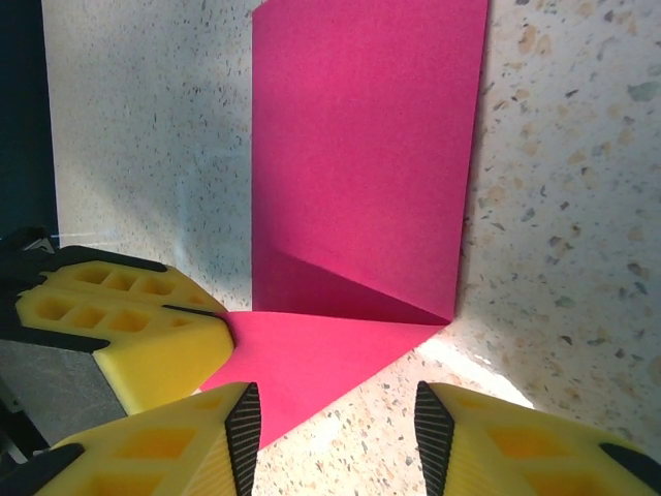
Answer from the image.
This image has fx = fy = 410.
- the surface at (85, 243) camera range: 454mm
- further back: the surface at (227, 202) or the surface at (66, 205): The surface at (66, 205)
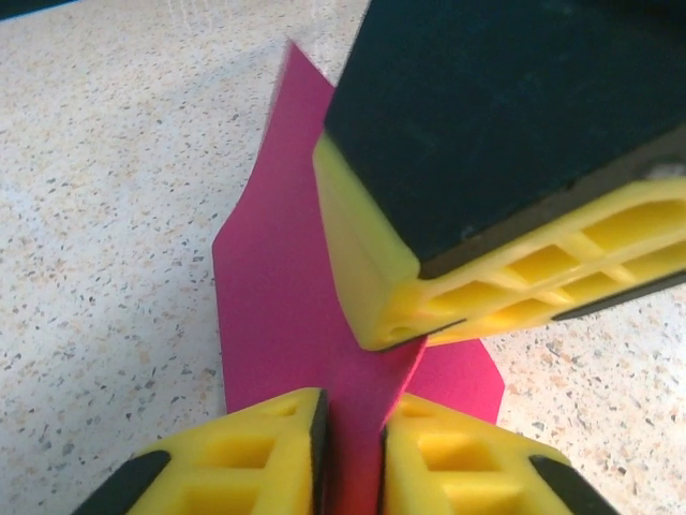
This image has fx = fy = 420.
- the surface at (582, 322) camera range: 165mm
- further back: the surface at (192, 415) or the surface at (62, 155): The surface at (62, 155)
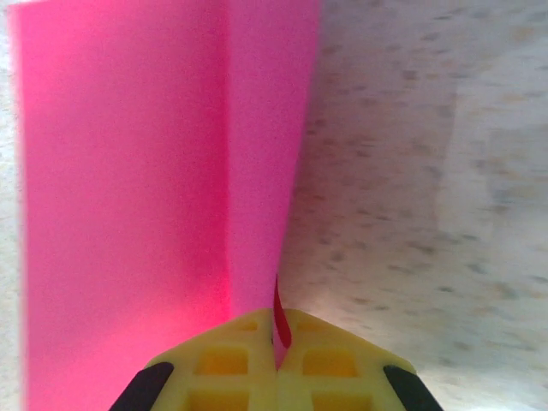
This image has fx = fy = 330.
- the surface at (273, 54) camera range: 118mm
- further back: the surface at (64, 287) or the surface at (532, 321): The surface at (64, 287)
